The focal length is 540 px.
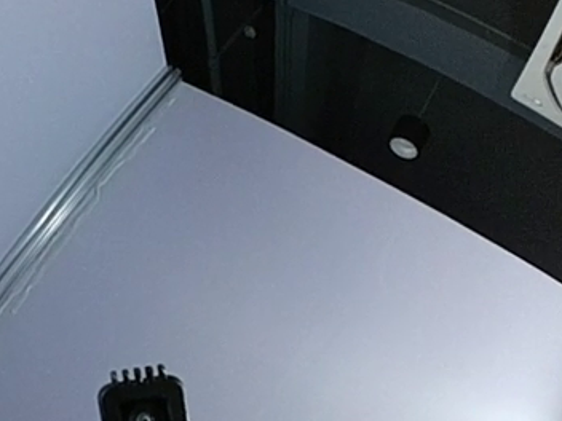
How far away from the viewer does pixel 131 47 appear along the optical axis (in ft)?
2.805

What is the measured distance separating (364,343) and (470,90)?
216.9cm

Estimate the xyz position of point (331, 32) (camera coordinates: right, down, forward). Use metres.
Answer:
(0.293, -0.988, 2.890)

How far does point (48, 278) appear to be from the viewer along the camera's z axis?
0.791 m

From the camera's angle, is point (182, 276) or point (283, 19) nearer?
point (182, 276)

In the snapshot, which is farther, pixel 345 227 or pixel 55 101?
pixel 345 227

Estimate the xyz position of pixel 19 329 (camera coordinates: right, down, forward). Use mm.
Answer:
(-403, 181, 748)

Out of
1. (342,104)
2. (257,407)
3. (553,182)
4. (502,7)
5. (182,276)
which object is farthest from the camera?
(342,104)

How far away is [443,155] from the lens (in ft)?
10.291

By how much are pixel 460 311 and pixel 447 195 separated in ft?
9.067

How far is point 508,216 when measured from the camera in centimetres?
315.6

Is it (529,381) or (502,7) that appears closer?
(529,381)

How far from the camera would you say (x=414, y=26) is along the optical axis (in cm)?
229.5

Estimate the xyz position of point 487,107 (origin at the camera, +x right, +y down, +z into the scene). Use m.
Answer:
(1.060, -0.535, 2.600)

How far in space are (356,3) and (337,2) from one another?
0.113 metres

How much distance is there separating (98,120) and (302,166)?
353 millimetres

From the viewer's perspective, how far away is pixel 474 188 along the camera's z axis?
10.419ft

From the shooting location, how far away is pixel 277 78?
3.244 meters

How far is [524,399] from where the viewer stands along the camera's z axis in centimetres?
72.3

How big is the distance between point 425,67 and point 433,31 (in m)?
0.447

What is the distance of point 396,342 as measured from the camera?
0.762m

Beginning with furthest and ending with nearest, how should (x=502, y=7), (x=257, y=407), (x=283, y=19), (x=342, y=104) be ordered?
(x=342, y=104)
(x=283, y=19)
(x=502, y=7)
(x=257, y=407)

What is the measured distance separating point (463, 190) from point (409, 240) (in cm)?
260.0
